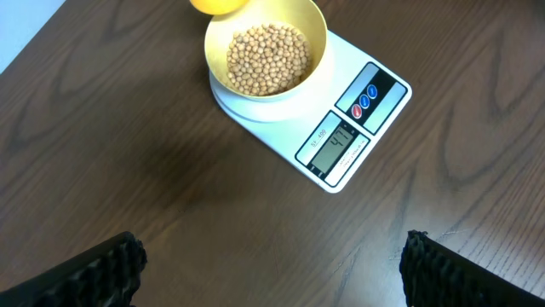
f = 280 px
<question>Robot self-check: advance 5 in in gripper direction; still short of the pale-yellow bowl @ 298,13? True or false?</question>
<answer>true</answer>
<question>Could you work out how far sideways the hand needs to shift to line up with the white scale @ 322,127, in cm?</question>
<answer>About 5.3 cm to the right, I think.</answer>
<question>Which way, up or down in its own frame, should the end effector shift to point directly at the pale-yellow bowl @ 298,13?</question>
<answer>The gripper should go up.</answer>
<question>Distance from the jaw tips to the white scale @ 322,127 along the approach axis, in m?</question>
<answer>Looks like 0.214 m.</answer>
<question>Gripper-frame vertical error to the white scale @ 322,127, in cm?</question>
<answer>Move 3.6 cm down.</answer>
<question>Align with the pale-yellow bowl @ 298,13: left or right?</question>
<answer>Going by the photo, right.</answer>
